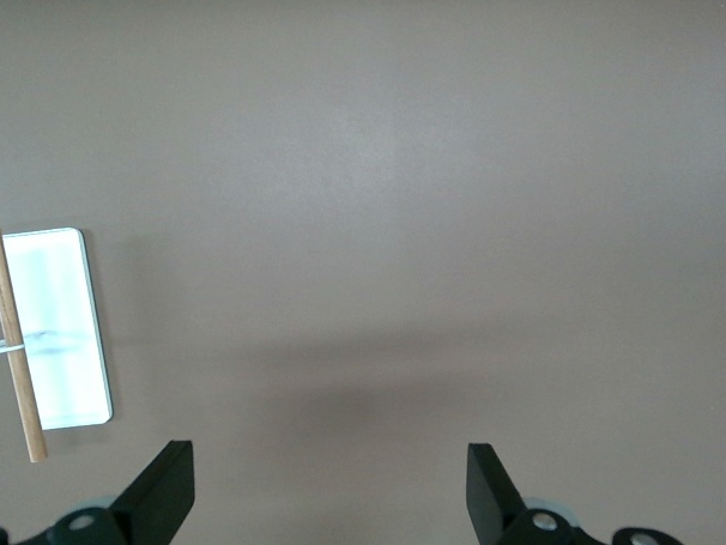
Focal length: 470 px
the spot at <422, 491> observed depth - 57.6 centimeters.
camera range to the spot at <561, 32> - 52.0 centimeters.
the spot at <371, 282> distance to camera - 55.0 centimeters.
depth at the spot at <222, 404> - 56.6 centimeters.
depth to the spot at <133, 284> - 55.2 centimeters.
